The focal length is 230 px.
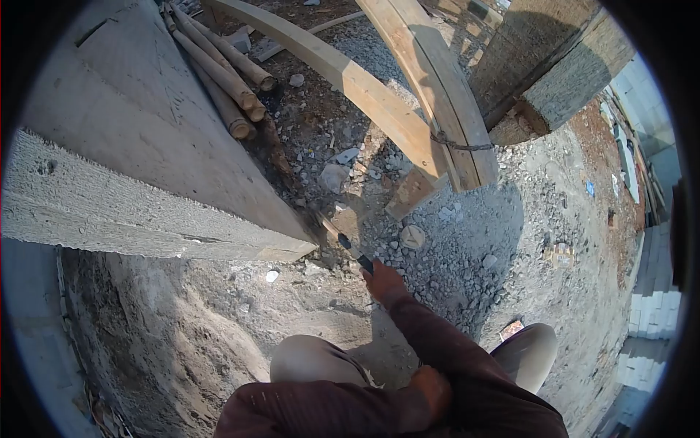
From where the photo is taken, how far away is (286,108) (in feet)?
2.211

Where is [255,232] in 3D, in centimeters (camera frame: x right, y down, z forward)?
(-11.8, -0.4, 28.0)

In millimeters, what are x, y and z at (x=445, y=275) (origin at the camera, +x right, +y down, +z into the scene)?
(316, 126, 649)

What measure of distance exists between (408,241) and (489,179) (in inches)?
18.27

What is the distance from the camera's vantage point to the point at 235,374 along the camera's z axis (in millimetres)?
625

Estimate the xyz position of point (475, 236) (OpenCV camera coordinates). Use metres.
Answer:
(0.434, 0.004, 0.654)

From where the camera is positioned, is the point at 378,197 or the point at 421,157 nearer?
the point at 421,157

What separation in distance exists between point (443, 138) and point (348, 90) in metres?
0.220

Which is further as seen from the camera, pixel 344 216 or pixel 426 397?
pixel 344 216

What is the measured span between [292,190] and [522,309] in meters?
0.915

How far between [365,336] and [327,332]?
0.113 metres

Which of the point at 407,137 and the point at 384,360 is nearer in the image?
the point at 407,137

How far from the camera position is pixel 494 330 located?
0.606m

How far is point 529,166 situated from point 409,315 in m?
0.801

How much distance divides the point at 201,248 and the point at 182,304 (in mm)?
619

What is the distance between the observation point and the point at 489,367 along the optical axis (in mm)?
243

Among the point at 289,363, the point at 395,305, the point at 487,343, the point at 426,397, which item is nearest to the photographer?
the point at 426,397

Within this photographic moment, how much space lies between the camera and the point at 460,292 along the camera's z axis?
643mm

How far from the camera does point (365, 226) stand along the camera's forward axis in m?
0.673

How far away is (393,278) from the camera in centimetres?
49.9

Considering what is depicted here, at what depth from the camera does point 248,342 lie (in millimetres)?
598

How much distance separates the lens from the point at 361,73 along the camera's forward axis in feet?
0.954

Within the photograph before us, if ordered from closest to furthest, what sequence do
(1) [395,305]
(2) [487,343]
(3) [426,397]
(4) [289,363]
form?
(3) [426,397], (4) [289,363], (1) [395,305], (2) [487,343]
